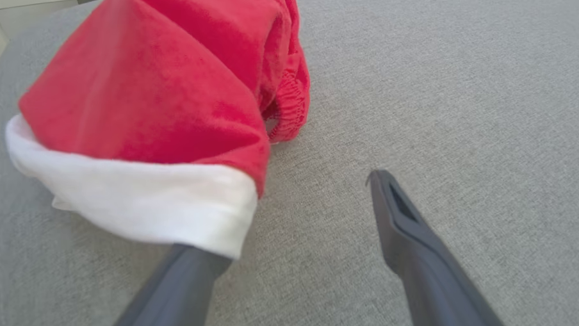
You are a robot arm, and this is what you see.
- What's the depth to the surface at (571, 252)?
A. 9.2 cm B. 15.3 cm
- B. 15.3 cm
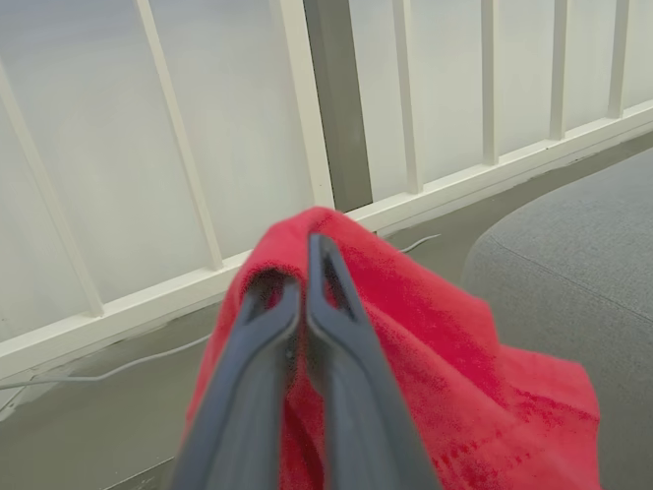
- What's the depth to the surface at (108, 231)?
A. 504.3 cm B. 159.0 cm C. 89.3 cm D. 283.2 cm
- C. 89.3 cm
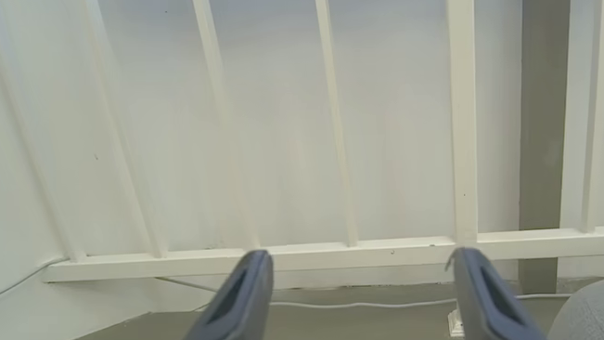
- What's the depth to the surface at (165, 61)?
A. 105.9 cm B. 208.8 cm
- A. 105.9 cm
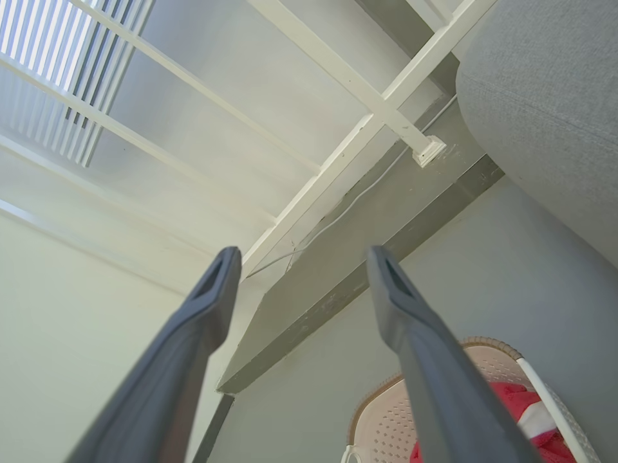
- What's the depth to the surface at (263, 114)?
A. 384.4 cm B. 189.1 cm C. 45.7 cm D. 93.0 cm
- D. 93.0 cm
